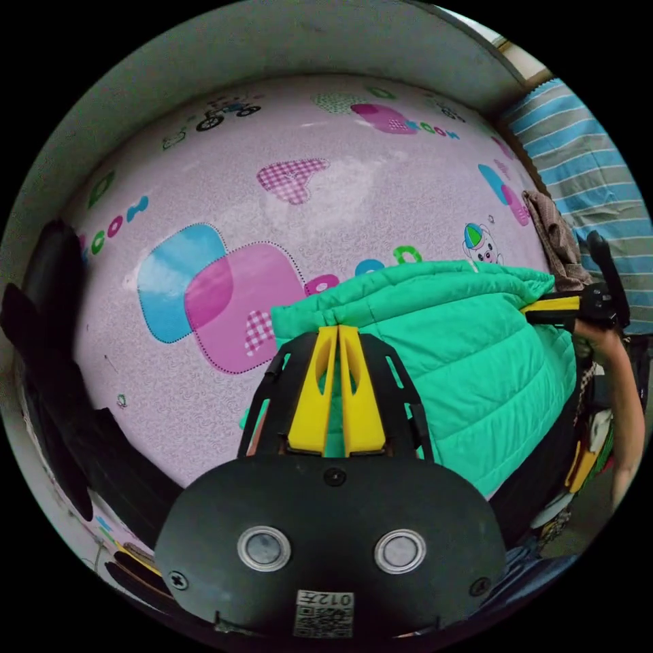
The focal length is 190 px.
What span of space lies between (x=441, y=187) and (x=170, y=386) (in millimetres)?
431

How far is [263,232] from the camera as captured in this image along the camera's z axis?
166 millimetres

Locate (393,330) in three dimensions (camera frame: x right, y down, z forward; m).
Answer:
(0.055, -0.001, 0.158)

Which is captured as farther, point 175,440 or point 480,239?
point 480,239

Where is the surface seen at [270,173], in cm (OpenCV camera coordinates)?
(-6.7, -18.0, 16.7)

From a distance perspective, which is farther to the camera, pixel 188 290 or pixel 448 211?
pixel 448 211

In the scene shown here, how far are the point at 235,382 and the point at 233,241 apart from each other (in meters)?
0.136

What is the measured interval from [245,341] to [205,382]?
0.058m

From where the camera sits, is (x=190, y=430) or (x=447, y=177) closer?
(x=190, y=430)

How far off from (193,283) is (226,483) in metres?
0.179

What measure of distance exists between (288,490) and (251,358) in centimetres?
13.7

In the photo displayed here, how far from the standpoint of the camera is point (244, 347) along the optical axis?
163 mm

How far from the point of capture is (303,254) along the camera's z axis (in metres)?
0.173

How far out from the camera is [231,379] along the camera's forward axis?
0.160m

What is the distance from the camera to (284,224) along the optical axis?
0.557 feet

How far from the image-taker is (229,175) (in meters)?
0.159

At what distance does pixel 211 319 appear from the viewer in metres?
0.158

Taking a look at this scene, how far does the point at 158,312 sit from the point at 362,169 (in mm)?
286

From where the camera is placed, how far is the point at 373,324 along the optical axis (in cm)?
15.9

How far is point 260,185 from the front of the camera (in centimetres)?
16.5

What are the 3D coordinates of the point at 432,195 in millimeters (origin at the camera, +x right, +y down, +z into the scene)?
(144, -190, 202)
